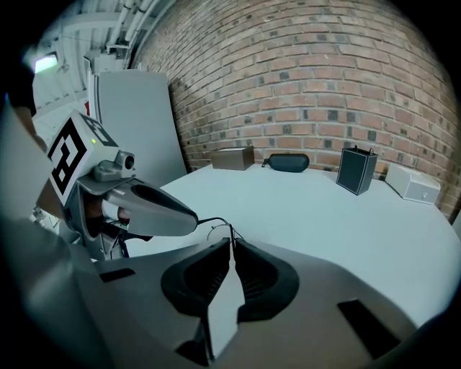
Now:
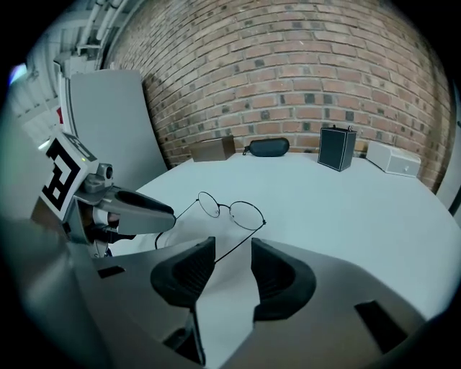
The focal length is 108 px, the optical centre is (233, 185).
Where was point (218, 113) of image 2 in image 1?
[240, 123]
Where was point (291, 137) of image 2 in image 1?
[311, 153]
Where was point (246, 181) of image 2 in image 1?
[263, 196]
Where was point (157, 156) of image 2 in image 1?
[178, 158]
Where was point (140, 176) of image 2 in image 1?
[162, 175]
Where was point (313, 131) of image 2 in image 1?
[334, 149]
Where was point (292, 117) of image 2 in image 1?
[313, 133]
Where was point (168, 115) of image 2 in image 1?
[192, 120]
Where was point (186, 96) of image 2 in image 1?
[211, 104]
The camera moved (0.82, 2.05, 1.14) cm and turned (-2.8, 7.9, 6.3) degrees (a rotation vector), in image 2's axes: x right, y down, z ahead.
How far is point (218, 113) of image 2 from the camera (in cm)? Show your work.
Same point in image 1: (240, 123)
Lens distortion: too large to triangulate
Depth by eye ≈ 49.4 cm
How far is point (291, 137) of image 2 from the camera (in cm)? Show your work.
Same point in image 1: (311, 153)
Lens distortion: too large to triangulate
Depth by eye ≈ 42.9 cm
